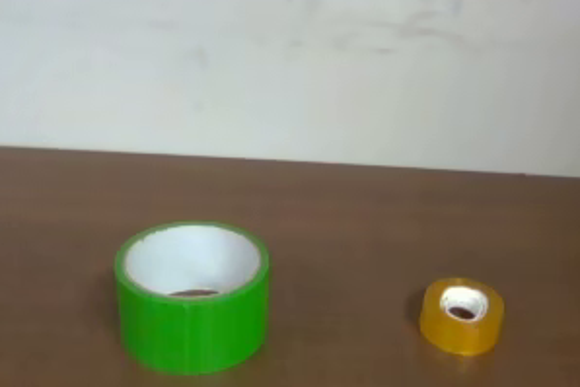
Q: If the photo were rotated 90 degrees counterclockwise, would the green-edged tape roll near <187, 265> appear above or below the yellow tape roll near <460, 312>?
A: below
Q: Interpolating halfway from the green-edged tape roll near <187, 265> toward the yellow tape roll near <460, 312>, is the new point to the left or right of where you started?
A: right
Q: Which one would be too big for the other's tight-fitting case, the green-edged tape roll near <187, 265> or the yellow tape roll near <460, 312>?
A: the green-edged tape roll
